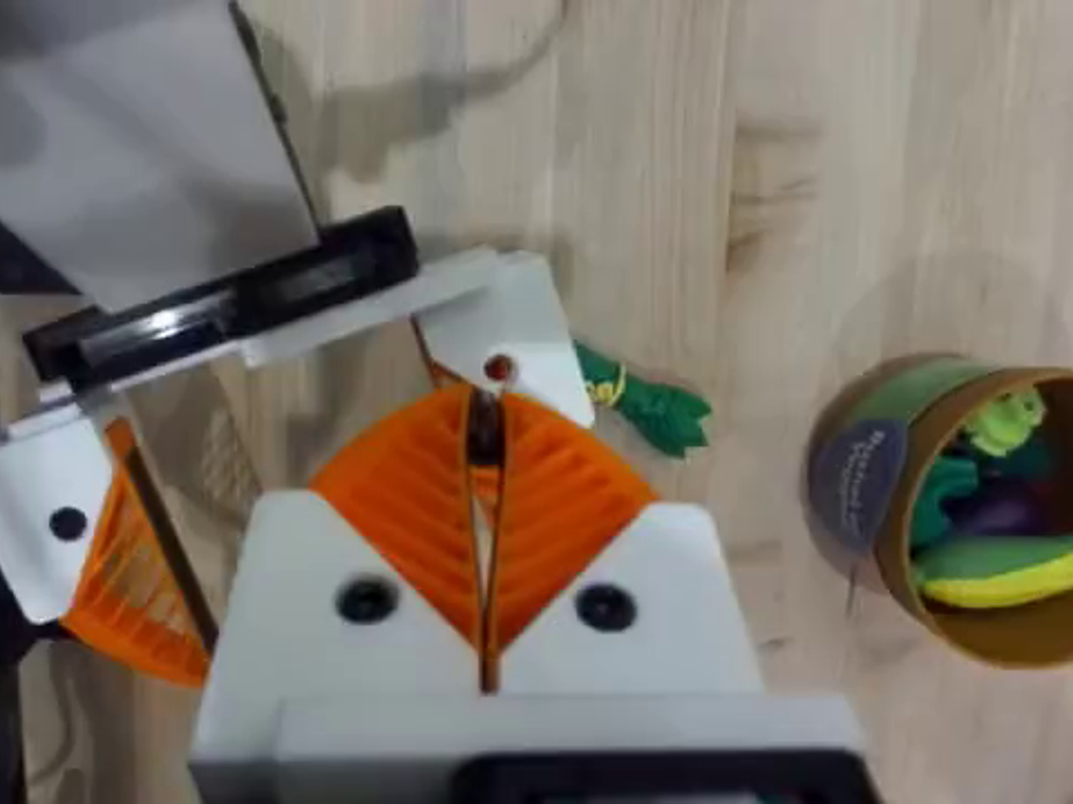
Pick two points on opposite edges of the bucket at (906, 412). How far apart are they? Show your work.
True size: about 13.6 cm
Opposite edges: (986, 365), (986, 662)
Apparent size = 662 - 365 = 297 px
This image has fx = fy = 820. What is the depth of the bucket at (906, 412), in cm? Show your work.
Depth = focal length * true size / apparent size = 820 * 13.6 / 297 = 37.5 cm
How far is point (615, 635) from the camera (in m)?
0.134
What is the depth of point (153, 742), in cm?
43.1
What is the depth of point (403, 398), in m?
0.414
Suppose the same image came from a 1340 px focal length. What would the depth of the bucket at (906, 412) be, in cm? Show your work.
Depth = focal length * true size / apparent size = 1340 * 13.6 / 297 = 61.4 cm
